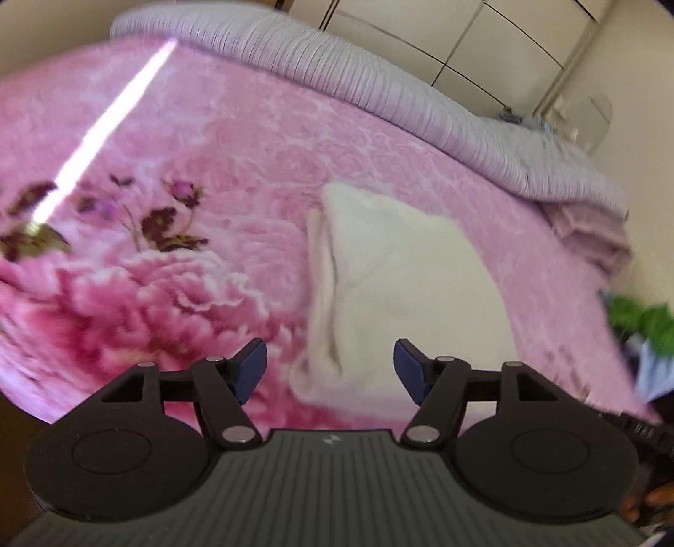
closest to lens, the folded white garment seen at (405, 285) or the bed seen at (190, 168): folded white garment
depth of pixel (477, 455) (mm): 51
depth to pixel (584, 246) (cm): 88.6
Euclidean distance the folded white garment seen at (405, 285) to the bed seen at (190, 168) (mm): 269
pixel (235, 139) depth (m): 0.420
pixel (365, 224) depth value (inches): 11.2
